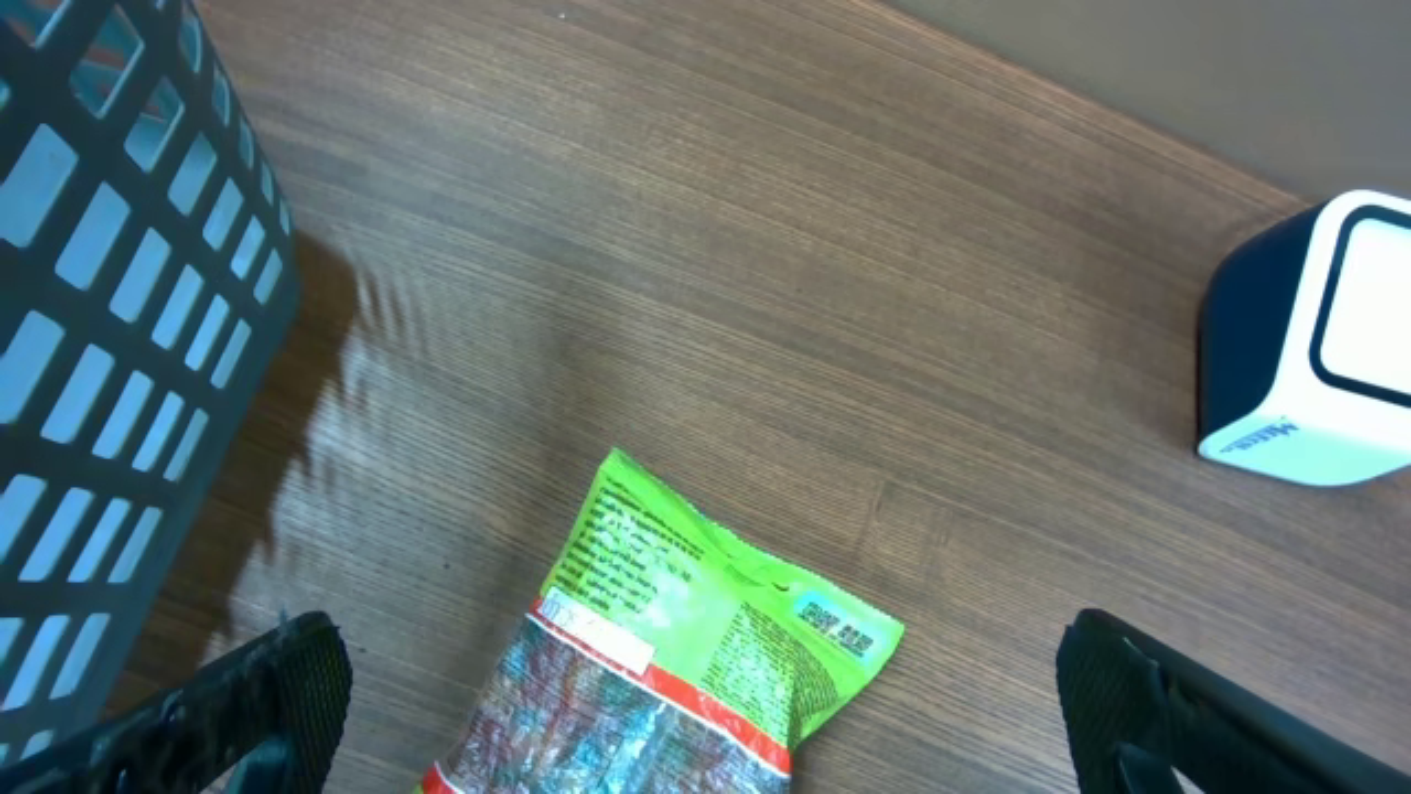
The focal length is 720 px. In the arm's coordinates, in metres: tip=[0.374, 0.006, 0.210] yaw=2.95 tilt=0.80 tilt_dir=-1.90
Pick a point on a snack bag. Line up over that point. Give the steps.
Snack bag: pixel (693, 651)
Spot straight below the gripper: (630, 648)
Gap right in the picture ~ 0.024 m
Gap up in the picture ~ -0.001 m
Picture right, in the arm's axes = (cos(yaw), sin(yaw)) = (cos(2.95), sin(2.95)) = (-0.982, 0.190)
Picture up, in the arm's axes = (-sin(yaw), cos(yaw)) = (-0.190, -0.982)
Move = gap right * picture right + gap up * picture up = 0.024 * (-0.982, 0.190) + (-0.001) * (-0.190, -0.982) = (-0.023, 0.006) m
Target = tip + move = (0.374, 0.006) + (-0.023, 0.006) = (0.351, 0.012) m
Length of the move = sqrt((-0.023)**2 + 0.006**2) = 0.024 m
Lined up to begin with (within 0.02 m)? 0.024 >= 0.02, so no
